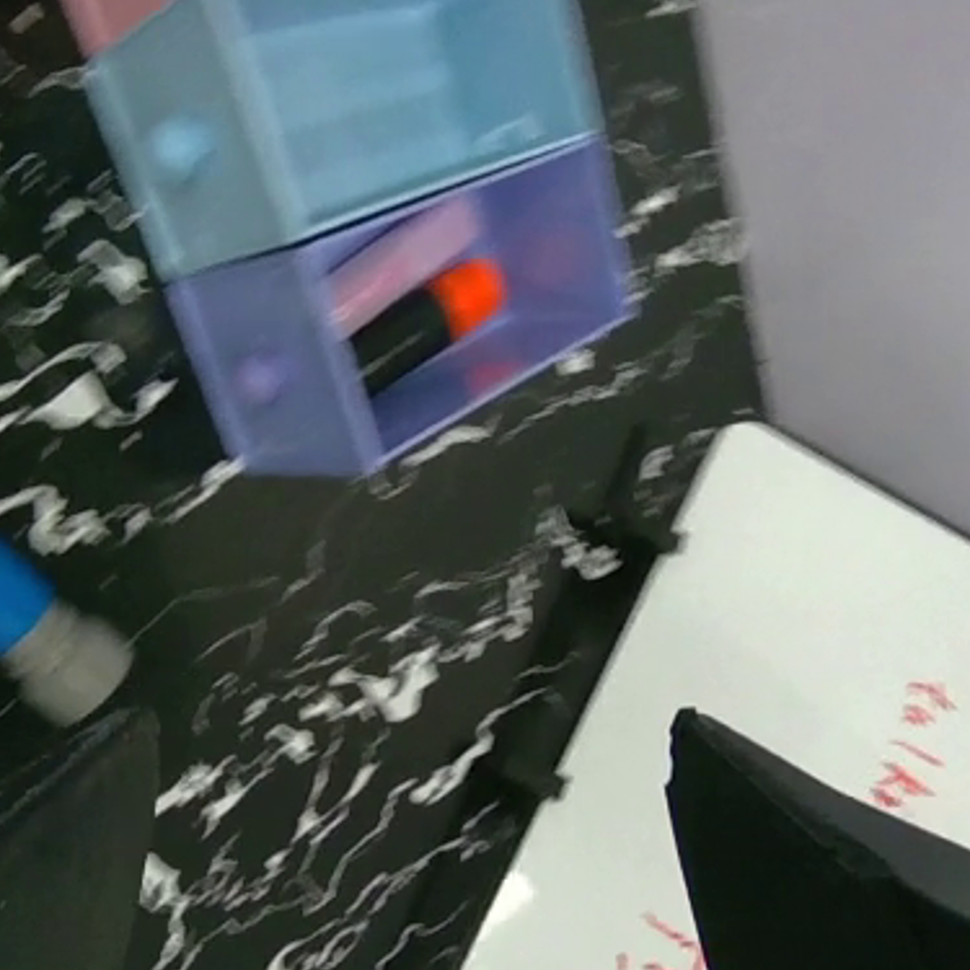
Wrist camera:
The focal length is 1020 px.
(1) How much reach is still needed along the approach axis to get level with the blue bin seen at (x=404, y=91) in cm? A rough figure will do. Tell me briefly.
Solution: That'd be 35 centimeters.
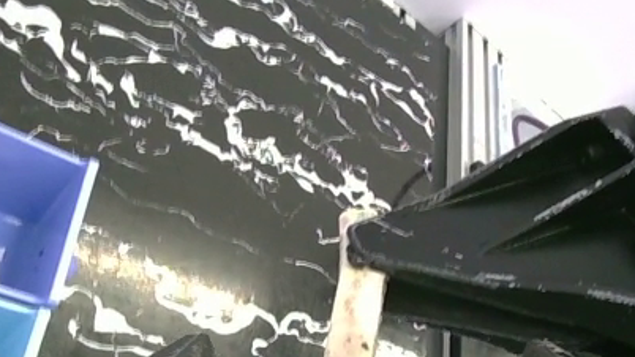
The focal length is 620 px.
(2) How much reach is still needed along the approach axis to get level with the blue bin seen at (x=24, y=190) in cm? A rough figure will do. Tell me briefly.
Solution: That'd be 14 centimeters.
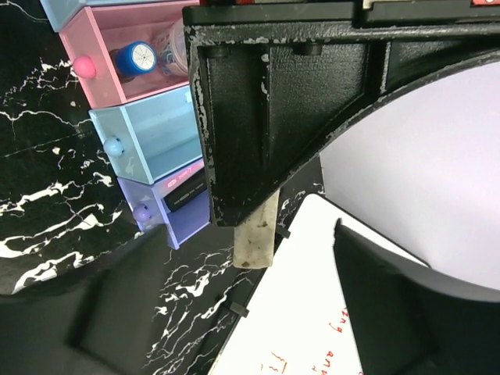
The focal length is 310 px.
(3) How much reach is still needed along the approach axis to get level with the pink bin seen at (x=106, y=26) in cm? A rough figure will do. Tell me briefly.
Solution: That'd be 23 centimeters.
